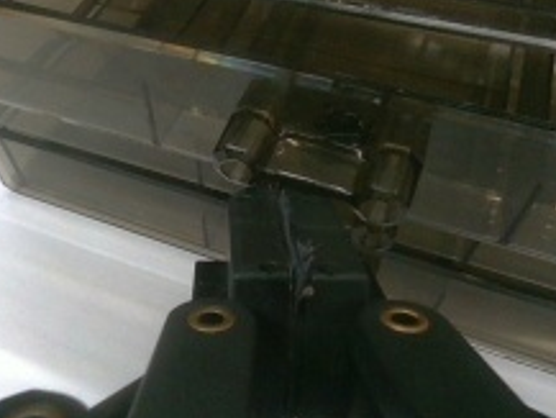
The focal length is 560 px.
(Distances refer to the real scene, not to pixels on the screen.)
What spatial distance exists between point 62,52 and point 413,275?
0.101 meters

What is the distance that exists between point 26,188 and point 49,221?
0.049ft

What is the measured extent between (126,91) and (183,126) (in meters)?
0.011

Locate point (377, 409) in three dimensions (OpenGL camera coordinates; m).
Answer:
(0.012, -0.024, -0.069)

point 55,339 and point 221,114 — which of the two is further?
point 55,339

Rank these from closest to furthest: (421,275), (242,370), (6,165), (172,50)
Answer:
(242,370)
(172,50)
(421,275)
(6,165)

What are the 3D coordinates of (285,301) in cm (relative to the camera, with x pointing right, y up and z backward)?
(0.1, -1.3, -7.8)

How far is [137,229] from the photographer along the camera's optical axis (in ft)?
0.608

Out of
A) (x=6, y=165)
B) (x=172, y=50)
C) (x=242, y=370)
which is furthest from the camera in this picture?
(x=6, y=165)

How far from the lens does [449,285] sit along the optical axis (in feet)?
0.498

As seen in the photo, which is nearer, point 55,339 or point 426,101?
point 426,101

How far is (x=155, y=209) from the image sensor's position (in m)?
0.172

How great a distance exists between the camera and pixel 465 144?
0.080m

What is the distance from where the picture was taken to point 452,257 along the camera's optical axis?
143mm

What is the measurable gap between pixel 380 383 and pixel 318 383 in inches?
0.63

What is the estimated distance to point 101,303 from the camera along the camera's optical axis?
17.4cm

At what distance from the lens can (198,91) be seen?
8.9 cm

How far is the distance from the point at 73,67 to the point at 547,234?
0.080 metres

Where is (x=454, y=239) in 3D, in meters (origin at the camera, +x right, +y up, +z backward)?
(0.042, -0.007, -0.138)

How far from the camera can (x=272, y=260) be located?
0.080 meters

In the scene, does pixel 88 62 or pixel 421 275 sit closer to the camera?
pixel 88 62

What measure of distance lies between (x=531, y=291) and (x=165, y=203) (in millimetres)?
101

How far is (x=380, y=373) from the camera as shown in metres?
0.066
